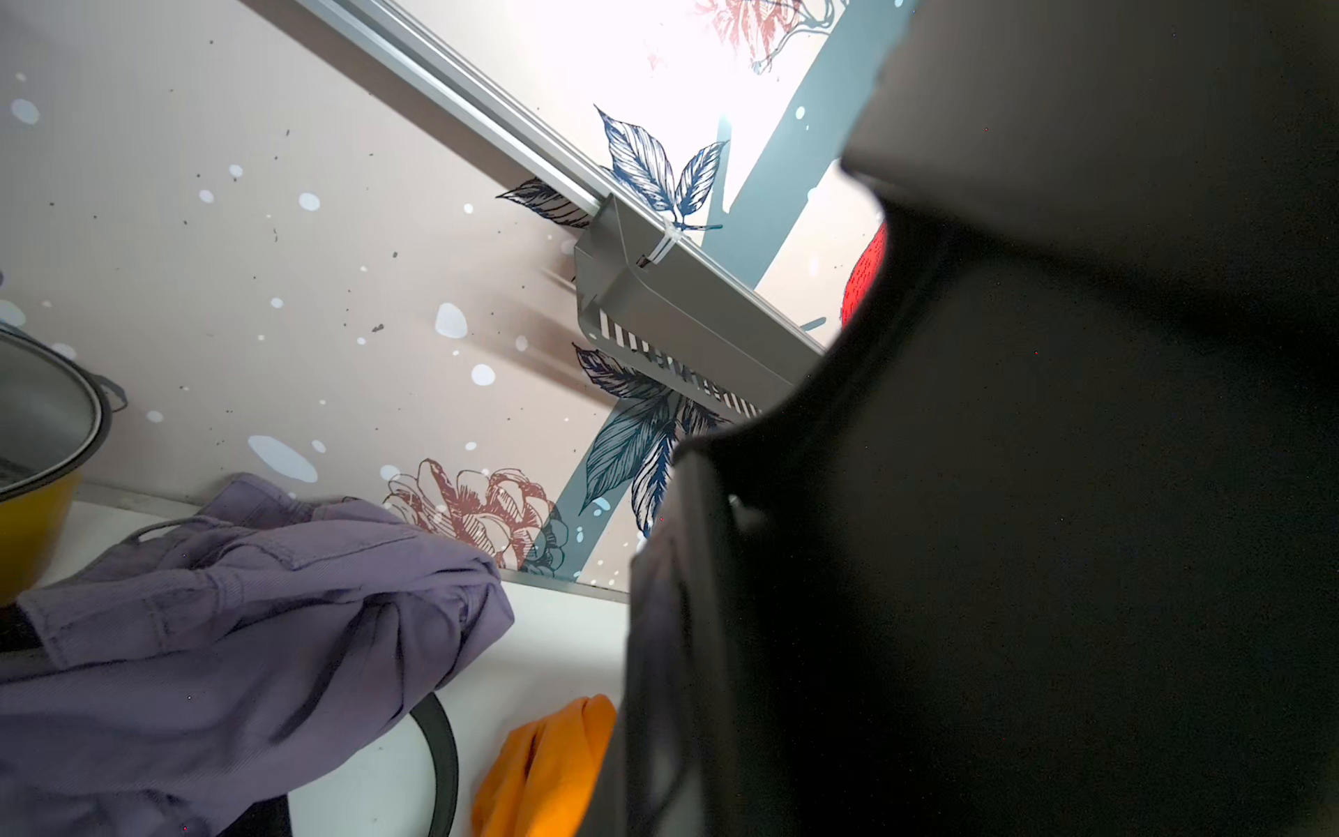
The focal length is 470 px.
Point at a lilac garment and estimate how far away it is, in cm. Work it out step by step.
Location: (248, 640)
Opposite edges: (160, 538), (295, 788)
Span in pixels = √((295 − 160)² + (788 − 538)²) = 284 px
True span ≈ 17.7 cm
Distance from the camera = focal length × true span ÷ span in pixels = 470 × 17.7 ÷ 284 = 29.3 cm
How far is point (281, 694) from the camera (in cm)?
26.6
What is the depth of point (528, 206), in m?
0.433
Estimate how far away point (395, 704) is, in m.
0.322
